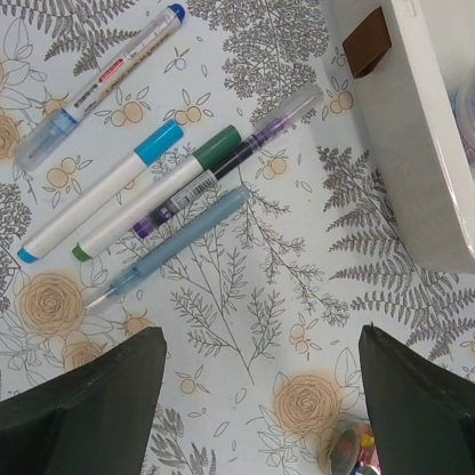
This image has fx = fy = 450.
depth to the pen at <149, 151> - 0.266 metres.
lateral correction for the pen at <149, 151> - Left by 0.068 metres.
